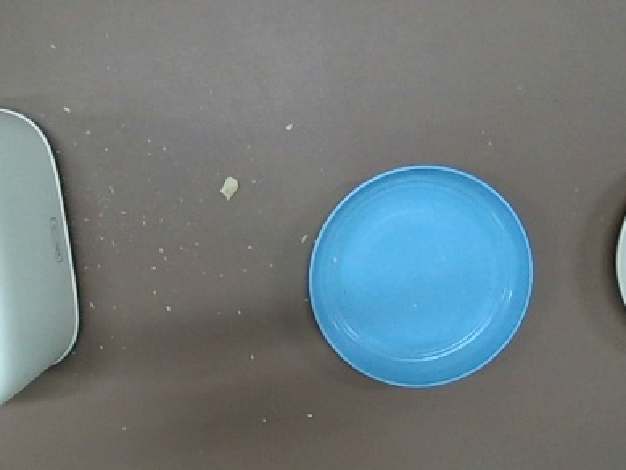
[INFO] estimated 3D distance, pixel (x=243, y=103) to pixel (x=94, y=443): 14 inches
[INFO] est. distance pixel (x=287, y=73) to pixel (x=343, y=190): 5 inches
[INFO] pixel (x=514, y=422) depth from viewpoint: 24 inches
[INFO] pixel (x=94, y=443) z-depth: 23 inches
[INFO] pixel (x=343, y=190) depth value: 22 inches
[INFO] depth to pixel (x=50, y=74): 21 inches
